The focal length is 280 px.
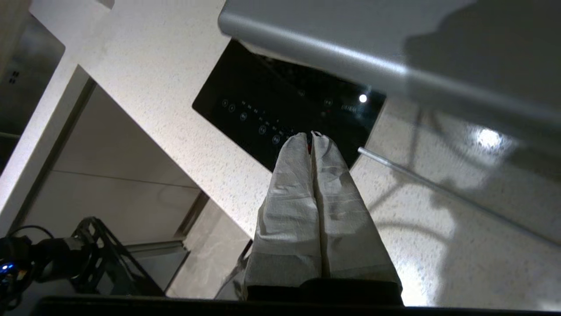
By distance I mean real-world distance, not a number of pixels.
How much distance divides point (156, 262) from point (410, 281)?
5.808 ft

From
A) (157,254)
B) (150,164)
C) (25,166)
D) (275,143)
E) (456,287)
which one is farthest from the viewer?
(157,254)

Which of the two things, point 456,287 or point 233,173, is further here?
point 233,173

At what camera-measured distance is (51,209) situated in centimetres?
103.9

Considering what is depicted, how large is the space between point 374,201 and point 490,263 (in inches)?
4.90

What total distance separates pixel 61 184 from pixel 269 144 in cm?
98.8

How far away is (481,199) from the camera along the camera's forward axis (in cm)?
29.0

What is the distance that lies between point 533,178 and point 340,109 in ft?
0.687

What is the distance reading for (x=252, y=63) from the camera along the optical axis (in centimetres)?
45.0

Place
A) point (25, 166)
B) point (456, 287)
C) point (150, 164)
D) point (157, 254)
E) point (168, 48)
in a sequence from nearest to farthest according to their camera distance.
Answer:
point (456, 287), point (168, 48), point (25, 166), point (150, 164), point (157, 254)

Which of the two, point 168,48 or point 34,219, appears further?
point 34,219

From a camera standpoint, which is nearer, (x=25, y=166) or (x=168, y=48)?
(x=168, y=48)

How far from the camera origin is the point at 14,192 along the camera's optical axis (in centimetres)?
90.6

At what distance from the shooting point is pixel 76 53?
30.50 inches

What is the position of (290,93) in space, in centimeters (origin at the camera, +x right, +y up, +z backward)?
(1.1, 9.2, -40.4)

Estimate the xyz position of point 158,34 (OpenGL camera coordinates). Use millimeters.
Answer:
(-267, 266, -599)

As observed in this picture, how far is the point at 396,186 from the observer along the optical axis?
1.081 ft

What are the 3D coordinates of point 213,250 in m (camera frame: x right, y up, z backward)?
(-0.440, -0.586, -1.788)

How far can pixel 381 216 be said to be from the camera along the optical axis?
12.87 inches

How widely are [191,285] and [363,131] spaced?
1971mm

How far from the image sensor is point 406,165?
0.331 metres

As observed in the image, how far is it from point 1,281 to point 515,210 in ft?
2.580

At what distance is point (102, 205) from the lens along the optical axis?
3.919 feet
